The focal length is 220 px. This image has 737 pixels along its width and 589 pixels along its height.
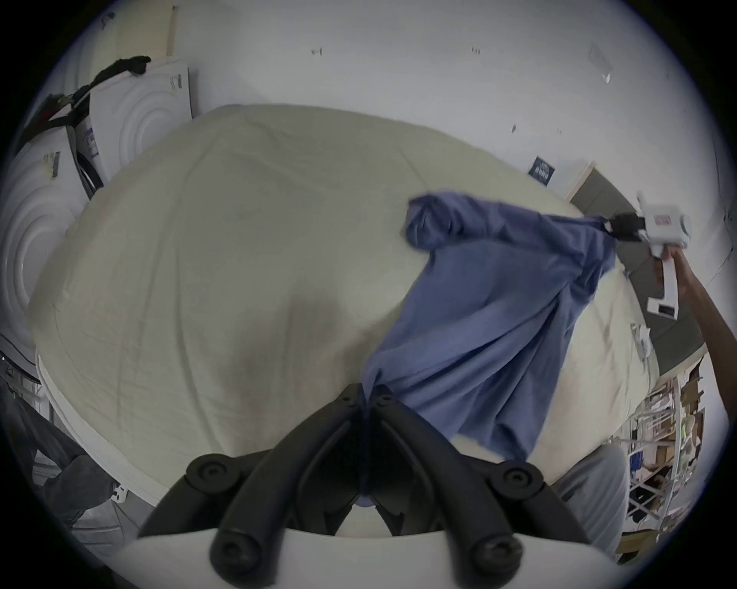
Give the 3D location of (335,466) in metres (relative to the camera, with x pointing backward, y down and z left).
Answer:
(-0.064, 0.063, 0.012)

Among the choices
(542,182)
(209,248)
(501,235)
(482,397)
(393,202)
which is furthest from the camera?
(542,182)

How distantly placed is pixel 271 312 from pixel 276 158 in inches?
12.23

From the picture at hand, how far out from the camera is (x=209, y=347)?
0.492 feet

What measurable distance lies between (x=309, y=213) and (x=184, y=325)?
192mm

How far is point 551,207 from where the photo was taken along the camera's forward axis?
0.579 meters

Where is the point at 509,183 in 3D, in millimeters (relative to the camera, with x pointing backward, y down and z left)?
(-544, -359, -449)

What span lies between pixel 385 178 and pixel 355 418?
0.368 metres

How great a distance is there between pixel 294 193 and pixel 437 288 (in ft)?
0.753

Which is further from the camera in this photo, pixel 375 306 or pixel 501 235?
pixel 501 235

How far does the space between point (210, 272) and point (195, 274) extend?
0.74 inches

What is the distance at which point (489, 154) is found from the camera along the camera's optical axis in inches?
29.76

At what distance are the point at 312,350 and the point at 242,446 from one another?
0.323 feet

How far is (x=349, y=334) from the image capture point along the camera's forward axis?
0.186 m

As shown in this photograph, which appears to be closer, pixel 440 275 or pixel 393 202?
pixel 440 275

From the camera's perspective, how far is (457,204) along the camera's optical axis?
25.4 cm

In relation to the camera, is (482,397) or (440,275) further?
(440,275)

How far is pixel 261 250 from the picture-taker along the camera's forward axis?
0.697 ft

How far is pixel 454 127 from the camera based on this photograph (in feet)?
2.522

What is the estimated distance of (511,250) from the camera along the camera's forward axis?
0.753 ft

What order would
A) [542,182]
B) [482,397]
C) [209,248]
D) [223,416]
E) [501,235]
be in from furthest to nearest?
[542,182]
[501,235]
[209,248]
[482,397]
[223,416]

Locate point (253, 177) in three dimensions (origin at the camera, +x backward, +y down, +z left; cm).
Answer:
(-27.9, -18.7, 18.1)

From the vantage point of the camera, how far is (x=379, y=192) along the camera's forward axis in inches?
12.23
